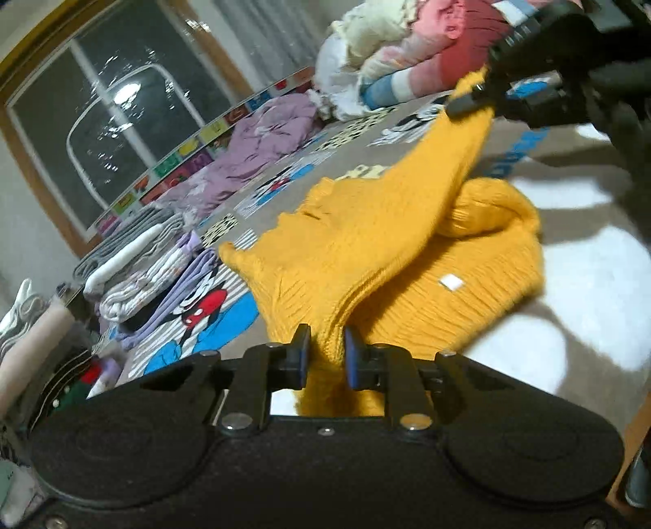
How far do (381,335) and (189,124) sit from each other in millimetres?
1863

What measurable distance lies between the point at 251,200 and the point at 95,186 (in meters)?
1.312

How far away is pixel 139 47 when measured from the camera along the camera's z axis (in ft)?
4.248

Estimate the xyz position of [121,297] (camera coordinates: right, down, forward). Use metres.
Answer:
(-0.378, 0.067, 0.463)

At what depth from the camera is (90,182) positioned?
4.572 ft

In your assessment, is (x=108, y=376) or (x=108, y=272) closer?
(x=108, y=376)

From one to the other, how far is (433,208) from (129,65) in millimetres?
2115

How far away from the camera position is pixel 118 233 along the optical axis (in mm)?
487

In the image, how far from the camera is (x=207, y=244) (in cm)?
77.5

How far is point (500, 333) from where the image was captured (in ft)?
0.467

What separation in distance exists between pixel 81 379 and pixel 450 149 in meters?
0.580

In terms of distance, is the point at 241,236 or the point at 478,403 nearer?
the point at 478,403

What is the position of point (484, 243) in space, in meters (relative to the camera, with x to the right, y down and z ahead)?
(0.102, -0.012, 0.178)

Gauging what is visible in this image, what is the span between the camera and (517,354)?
12.7 centimetres

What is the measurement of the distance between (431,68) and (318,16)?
1513 mm

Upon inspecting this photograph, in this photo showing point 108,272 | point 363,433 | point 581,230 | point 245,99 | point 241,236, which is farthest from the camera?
point 245,99

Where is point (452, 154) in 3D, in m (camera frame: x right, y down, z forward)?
(0.088, -0.075, 0.191)

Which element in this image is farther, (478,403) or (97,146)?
(97,146)

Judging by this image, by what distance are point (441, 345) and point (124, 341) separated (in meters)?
0.573

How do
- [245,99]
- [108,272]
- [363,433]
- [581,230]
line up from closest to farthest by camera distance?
[363,433]
[581,230]
[108,272]
[245,99]

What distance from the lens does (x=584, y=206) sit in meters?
0.158

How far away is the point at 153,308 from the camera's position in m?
0.503

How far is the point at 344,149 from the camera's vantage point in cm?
73.3
